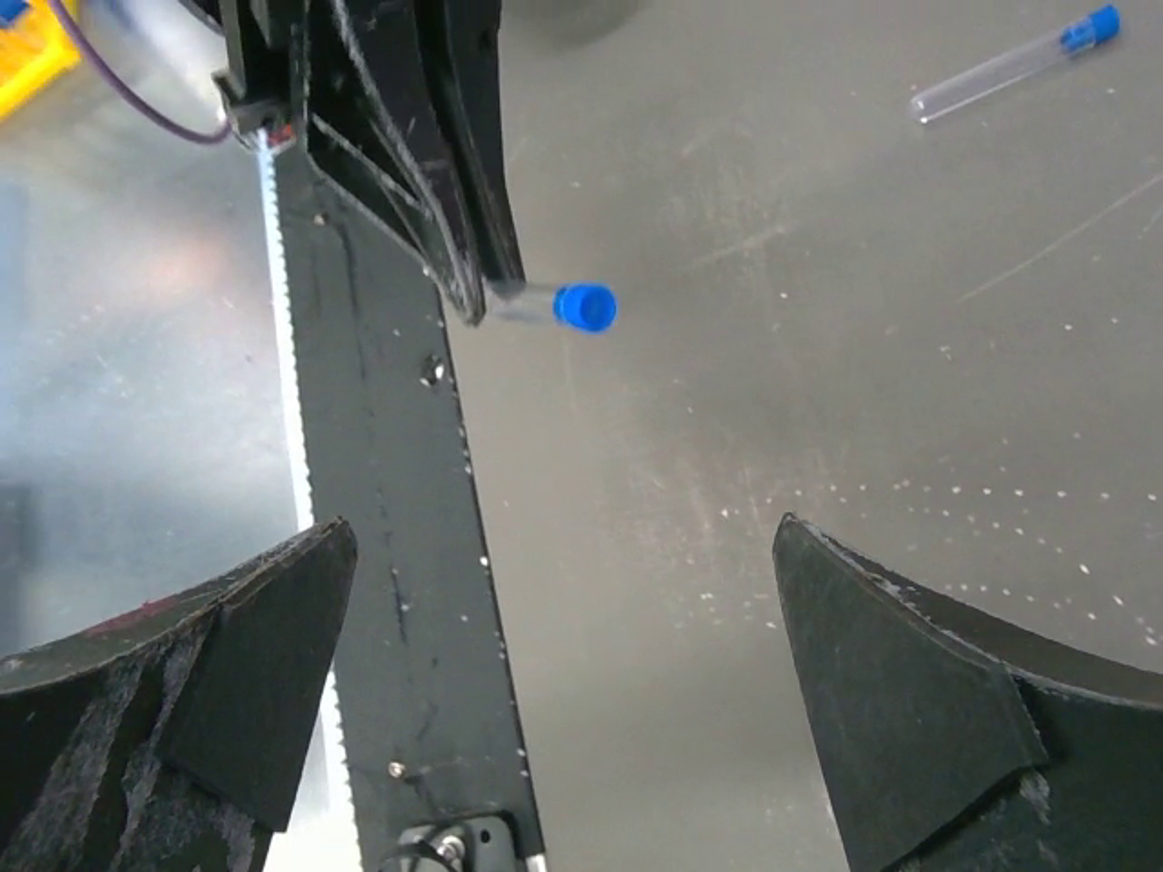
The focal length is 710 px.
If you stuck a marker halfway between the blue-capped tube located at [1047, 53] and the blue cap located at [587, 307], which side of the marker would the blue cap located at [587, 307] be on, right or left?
left
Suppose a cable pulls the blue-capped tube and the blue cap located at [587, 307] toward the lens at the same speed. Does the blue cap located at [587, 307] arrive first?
yes
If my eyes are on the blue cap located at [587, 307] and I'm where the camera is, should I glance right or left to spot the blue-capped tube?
right
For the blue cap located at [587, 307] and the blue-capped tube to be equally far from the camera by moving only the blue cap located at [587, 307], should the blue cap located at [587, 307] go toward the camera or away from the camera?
away from the camera
